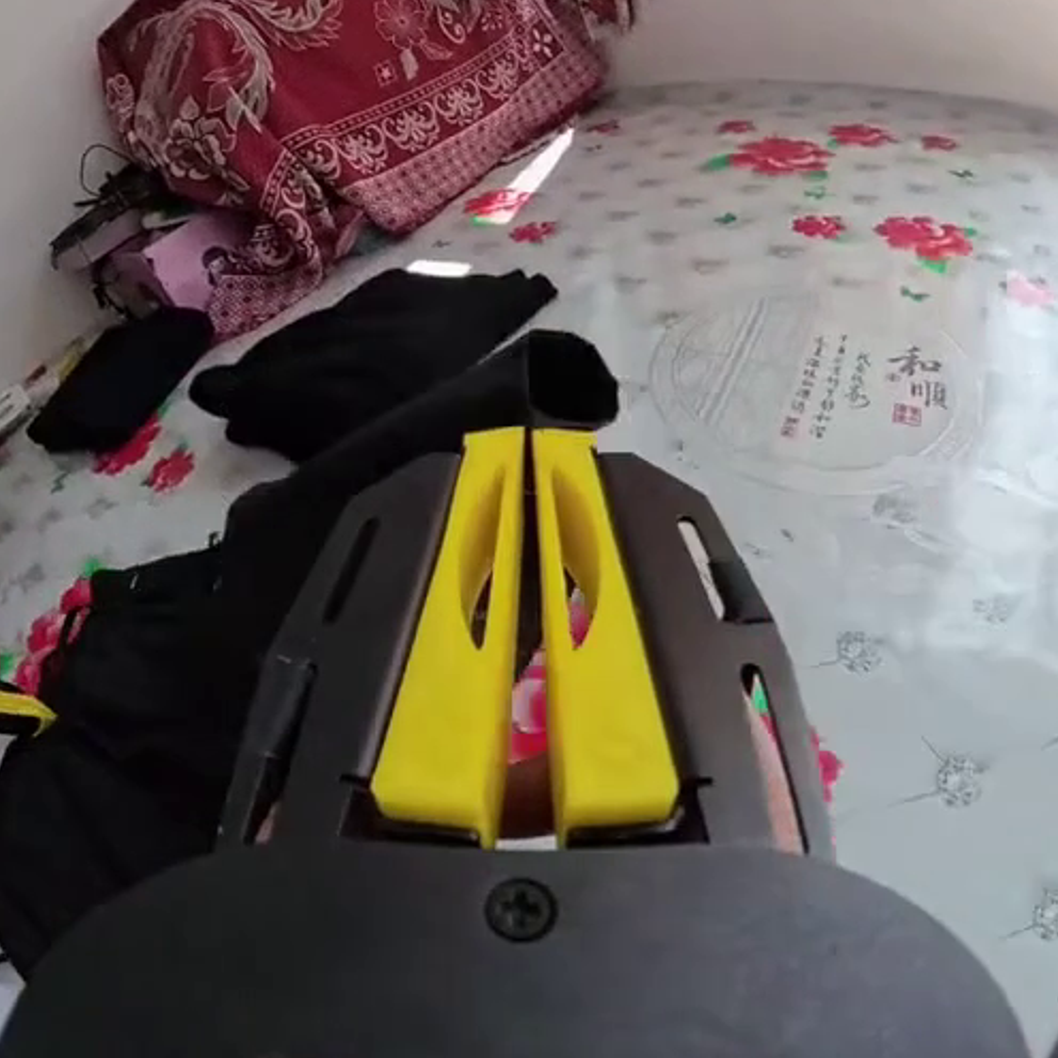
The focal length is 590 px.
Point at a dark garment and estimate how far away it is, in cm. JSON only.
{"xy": [314, 380], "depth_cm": 59.4}
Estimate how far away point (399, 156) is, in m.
1.039
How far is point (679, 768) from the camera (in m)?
0.060
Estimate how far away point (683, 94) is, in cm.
124.9
